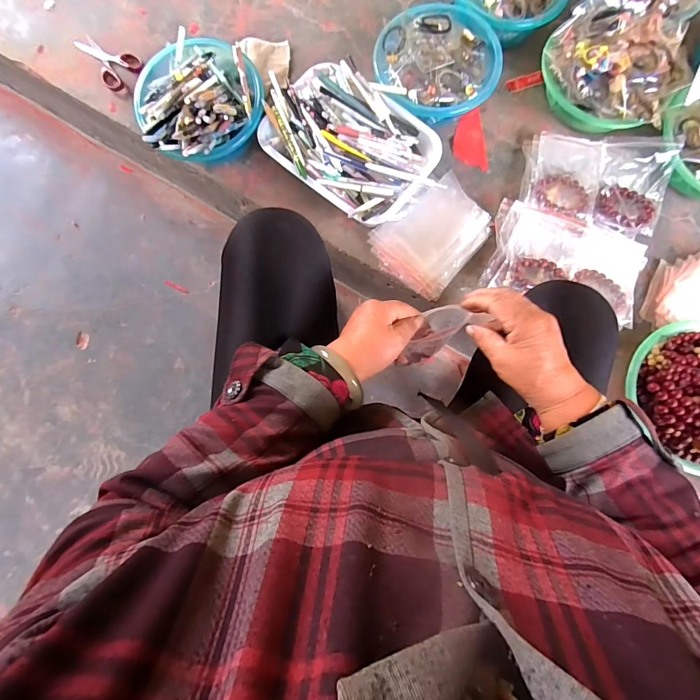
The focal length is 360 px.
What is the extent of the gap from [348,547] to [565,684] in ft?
0.306

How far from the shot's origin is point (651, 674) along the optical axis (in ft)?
0.474

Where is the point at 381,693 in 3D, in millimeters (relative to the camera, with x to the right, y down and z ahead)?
(10, 108, 114)

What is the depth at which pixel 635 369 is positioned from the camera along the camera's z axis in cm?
57.8

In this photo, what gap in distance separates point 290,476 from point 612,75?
32.35 inches

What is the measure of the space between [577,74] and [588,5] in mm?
137

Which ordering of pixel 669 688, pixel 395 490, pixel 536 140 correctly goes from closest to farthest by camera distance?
pixel 669 688, pixel 395 490, pixel 536 140

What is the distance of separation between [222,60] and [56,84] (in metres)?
0.361

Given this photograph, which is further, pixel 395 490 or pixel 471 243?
pixel 471 243

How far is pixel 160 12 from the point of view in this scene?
753mm

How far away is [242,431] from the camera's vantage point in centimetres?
30.7

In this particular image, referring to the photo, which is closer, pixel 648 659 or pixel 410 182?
pixel 648 659

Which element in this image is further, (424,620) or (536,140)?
(536,140)

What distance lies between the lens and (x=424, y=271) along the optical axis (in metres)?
0.654

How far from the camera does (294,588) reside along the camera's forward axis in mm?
166

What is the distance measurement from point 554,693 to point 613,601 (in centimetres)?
7.6

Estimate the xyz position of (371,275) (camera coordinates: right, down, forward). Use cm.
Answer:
(4.2, -14.2, 69.8)

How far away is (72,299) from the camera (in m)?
0.814

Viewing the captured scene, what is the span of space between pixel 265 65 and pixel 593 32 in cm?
60.9

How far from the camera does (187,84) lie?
1.982 ft

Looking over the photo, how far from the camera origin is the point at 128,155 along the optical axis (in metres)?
0.863

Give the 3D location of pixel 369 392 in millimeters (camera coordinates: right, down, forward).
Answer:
(46, 98, 833)

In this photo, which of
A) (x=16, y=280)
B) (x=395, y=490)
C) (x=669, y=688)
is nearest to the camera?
(x=669, y=688)
